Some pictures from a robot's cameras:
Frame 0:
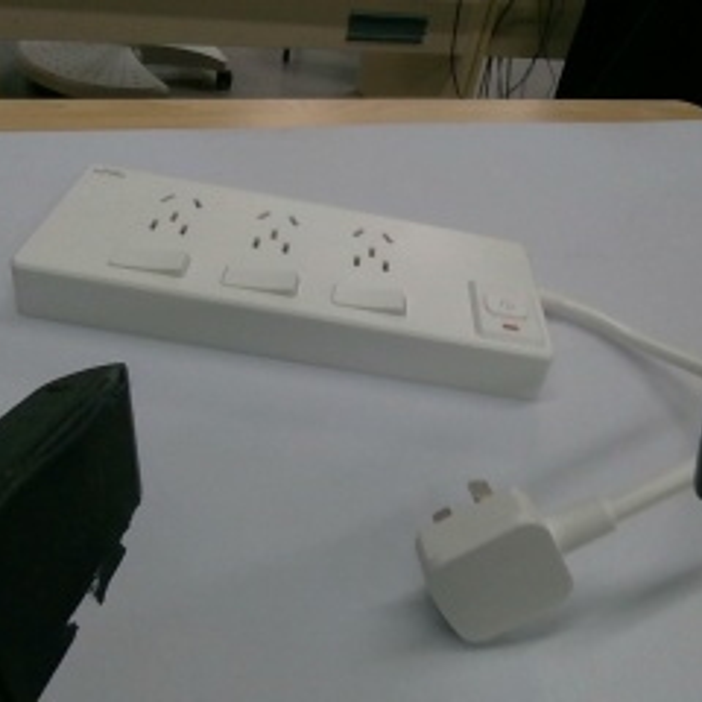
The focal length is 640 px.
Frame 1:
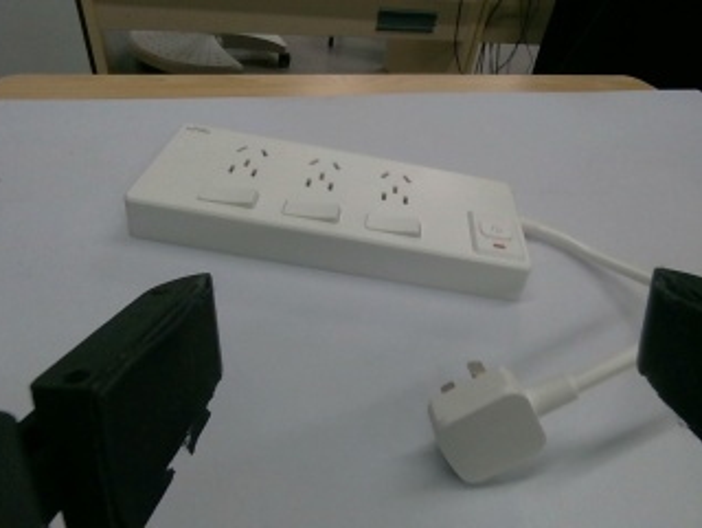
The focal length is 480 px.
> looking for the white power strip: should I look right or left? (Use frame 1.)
Left
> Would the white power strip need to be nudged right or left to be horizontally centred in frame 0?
Right
